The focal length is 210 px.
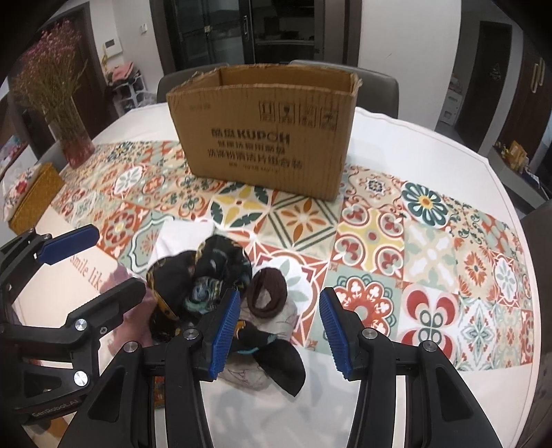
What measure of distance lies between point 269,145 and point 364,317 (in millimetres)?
215

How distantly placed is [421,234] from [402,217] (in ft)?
0.122

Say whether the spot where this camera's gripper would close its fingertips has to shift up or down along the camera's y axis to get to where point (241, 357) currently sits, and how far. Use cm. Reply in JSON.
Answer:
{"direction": "down", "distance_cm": 6.5}

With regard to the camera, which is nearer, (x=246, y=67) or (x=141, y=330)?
(x=141, y=330)

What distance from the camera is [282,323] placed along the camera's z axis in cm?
17.1

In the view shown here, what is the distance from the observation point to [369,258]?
9.08 inches

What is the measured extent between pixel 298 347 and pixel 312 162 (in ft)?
0.648

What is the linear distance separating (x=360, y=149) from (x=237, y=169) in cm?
23.4

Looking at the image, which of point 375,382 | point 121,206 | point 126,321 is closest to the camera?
point 375,382

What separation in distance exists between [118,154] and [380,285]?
2.155 ft

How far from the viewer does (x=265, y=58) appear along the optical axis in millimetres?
2438

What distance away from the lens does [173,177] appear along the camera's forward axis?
1.090 ft

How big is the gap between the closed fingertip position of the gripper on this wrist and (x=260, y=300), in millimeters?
66

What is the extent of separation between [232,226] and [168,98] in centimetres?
19.4

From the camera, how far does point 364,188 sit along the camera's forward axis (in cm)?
29.7

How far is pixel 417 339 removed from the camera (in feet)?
0.565

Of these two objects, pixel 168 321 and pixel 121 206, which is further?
pixel 121 206

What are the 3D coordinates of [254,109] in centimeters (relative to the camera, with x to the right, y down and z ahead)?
(-2.7, -13.6, 19.5)

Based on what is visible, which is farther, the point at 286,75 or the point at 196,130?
the point at 286,75

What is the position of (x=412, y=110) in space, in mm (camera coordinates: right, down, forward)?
(852, -812, 979)

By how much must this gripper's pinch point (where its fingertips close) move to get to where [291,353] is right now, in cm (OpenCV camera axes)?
(0.7, 4.5, 0.6)

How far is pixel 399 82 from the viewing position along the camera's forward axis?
875 millimetres

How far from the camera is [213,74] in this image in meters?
0.268

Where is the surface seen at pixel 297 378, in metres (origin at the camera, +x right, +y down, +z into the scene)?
(0.013, 0.100, 0.127)

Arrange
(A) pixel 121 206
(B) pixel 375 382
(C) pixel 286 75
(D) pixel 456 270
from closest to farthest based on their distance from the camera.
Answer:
(B) pixel 375 382, (D) pixel 456 270, (C) pixel 286 75, (A) pixel 121 206

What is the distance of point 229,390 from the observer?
0.158m

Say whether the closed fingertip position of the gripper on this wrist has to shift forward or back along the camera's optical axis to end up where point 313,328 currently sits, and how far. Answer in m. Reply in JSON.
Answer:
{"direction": "forward", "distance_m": 0.062}
